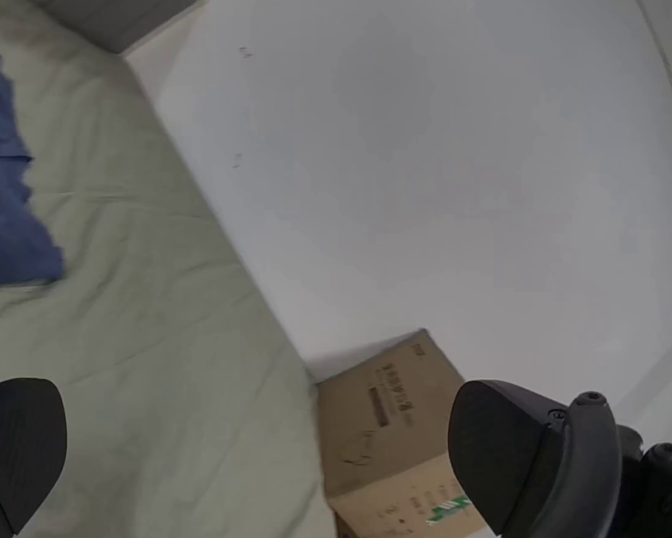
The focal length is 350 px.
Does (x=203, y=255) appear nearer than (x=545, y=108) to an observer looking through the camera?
Yes

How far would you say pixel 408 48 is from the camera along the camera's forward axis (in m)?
1.10

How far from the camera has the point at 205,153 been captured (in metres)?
1.11

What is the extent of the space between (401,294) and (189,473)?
3.475 ft

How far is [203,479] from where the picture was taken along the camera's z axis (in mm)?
417

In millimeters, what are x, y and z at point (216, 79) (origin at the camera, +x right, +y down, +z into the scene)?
(-405, -668, 1042)

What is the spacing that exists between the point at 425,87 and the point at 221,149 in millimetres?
790

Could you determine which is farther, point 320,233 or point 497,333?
point 497,333

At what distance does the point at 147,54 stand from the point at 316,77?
651 mm

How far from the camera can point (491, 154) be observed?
1.24 metres

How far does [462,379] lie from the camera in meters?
1.05

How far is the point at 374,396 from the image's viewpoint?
118.2 cm

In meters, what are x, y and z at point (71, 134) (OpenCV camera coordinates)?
(-0.431, -0.214, 0.423)

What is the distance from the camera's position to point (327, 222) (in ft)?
4.05

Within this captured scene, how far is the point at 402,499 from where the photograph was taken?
859mm

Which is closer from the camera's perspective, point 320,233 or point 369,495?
point 369,495

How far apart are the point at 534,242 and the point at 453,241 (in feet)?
1.32

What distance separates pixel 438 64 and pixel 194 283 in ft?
3.74

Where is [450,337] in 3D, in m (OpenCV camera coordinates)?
(0.489, 0.292, 1.425)

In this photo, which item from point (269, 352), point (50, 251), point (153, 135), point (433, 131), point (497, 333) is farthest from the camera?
point (497, 333)

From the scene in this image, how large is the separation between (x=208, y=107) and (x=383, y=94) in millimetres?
634

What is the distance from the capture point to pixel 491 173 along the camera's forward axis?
49.64 inches

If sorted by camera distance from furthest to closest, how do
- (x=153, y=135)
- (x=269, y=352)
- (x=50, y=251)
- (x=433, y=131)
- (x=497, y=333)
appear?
(x=497, y=333), (x=433, y=131), (x=269, y=352), (x=153, y=135), (x=50, y=251)
